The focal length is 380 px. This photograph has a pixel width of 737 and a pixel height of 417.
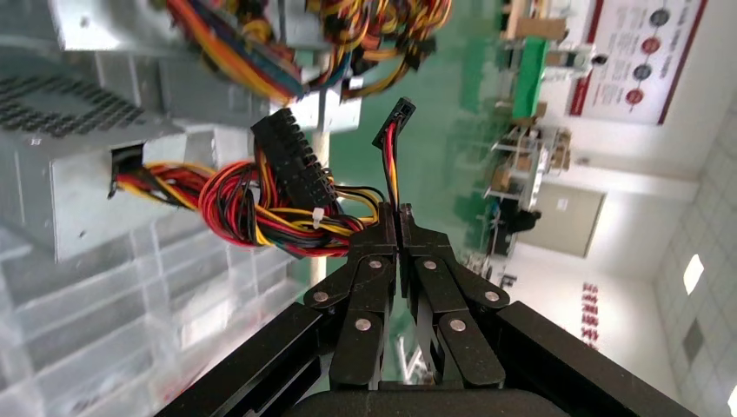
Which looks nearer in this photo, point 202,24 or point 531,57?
point 202,24

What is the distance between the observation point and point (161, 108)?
373mm

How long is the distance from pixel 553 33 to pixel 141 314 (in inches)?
235.49

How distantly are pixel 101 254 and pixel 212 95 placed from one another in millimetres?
184

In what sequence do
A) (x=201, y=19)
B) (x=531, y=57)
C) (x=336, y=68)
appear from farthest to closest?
(x=531, y=57)
(x=336, y=68)
(x=201, y=19)

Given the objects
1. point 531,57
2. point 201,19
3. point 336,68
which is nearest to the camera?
point 201,19

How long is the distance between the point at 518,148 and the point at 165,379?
21.330 feet

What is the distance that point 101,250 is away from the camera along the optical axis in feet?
1.159

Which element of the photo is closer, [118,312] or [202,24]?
[202,24]

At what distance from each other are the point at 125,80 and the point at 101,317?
22.6 cm

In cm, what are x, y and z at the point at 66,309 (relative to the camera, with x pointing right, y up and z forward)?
(-27.2, -8.7, 33.5)

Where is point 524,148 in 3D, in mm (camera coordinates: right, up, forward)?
(2558, 1075, 6295)

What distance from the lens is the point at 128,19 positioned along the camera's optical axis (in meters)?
0.226

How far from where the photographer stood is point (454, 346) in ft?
0.278

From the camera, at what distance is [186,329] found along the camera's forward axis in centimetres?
45.4

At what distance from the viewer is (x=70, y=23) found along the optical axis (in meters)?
0.201

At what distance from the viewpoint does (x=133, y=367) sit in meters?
0.403

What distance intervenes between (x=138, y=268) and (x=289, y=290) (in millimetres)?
264

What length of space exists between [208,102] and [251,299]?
0.962 feet

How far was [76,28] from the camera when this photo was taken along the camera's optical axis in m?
0.204

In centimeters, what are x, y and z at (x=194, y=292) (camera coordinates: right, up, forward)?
(-21.6, -9.7, 46.0)

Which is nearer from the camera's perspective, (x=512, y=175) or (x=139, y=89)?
(x=139, y=89)

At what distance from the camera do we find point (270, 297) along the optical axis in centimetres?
58.4
